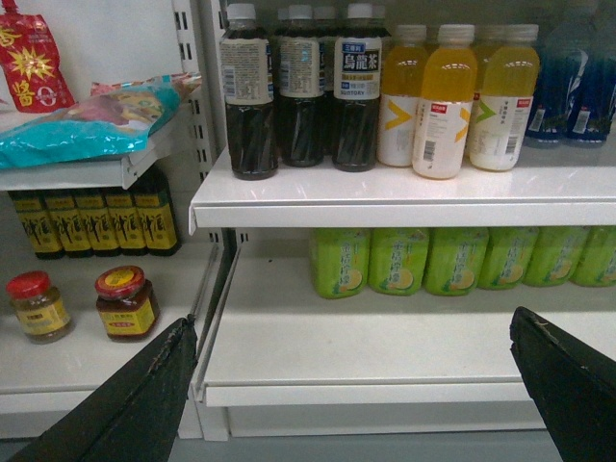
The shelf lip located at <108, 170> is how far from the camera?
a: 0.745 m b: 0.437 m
b
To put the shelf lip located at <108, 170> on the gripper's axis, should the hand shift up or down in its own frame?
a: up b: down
b
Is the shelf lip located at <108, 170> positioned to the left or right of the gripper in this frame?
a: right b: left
b
